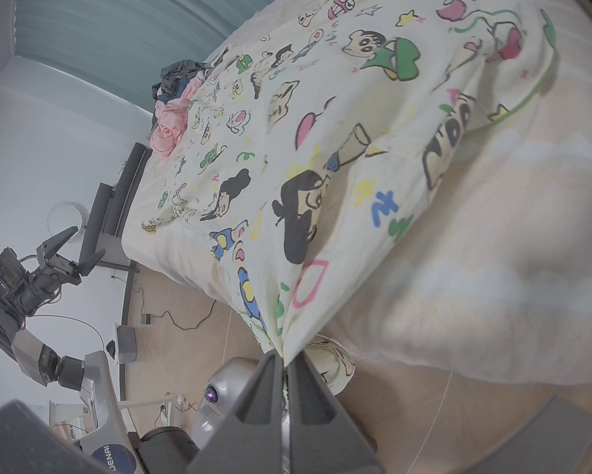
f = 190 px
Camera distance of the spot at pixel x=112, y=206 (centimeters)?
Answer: That's 169.4 centimeters.
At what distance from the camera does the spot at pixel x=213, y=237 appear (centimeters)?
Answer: Roughly 20.4 centimeters.
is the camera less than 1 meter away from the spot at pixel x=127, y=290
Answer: No.
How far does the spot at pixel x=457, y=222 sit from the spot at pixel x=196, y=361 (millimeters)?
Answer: Close to 1190 millimeters.
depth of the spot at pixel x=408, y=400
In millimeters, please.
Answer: Around 349 millimeters.
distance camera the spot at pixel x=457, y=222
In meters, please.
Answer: About 0.083 meters from the camera.
